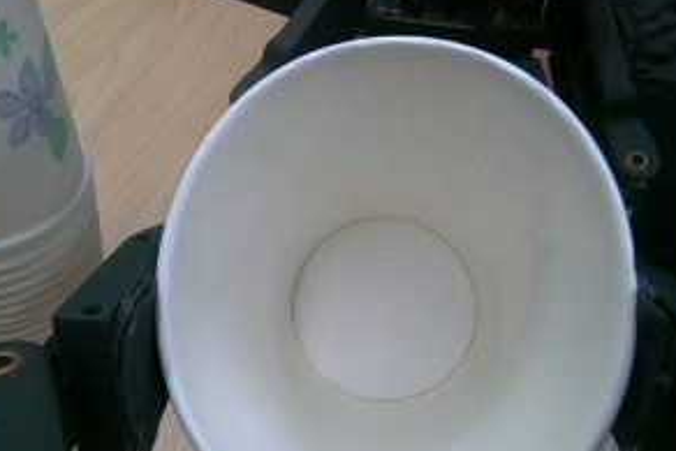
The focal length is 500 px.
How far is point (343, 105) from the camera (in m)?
0.089
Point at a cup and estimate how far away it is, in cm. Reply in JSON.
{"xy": [394, 283], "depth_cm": 12.1}
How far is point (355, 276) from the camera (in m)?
0.123
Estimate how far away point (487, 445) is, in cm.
8.5
